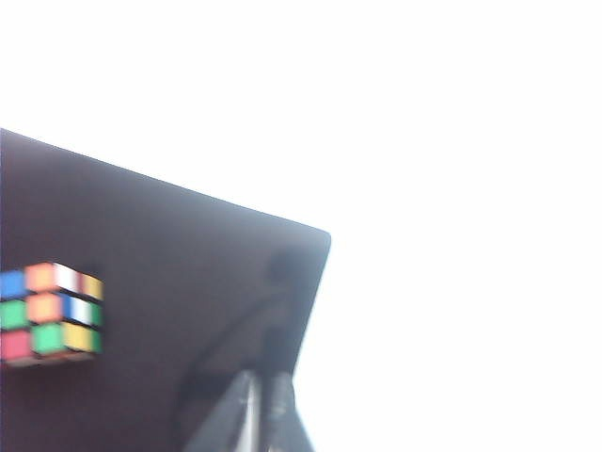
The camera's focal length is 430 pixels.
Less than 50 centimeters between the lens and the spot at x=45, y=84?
yes
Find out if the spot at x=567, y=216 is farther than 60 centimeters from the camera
no
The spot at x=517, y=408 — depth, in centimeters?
approximately 32.2 centimeters
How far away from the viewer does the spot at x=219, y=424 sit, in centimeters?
approximately 8.4 centimeters
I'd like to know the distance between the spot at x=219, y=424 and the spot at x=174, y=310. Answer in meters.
approximately 0.257 meters
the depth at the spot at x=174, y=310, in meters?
approximately 0.325 meters
